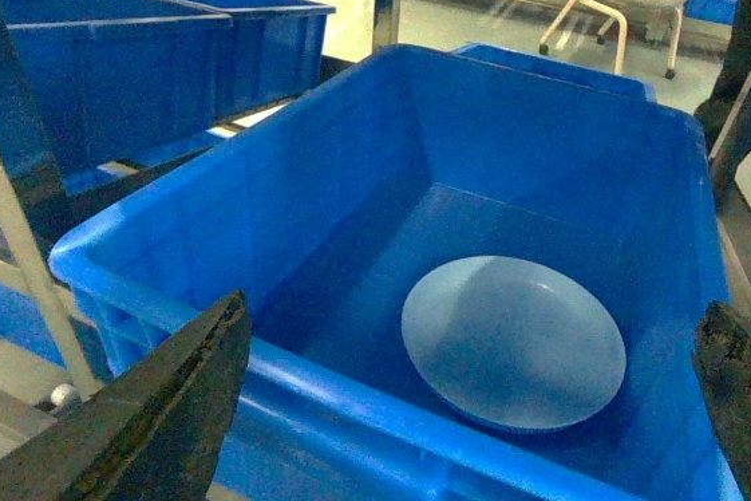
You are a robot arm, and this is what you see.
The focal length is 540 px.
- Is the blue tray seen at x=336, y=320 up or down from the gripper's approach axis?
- Down.
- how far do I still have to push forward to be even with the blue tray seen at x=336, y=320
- 26.6 centimetres.
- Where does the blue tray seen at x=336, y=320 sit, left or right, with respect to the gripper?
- Left.
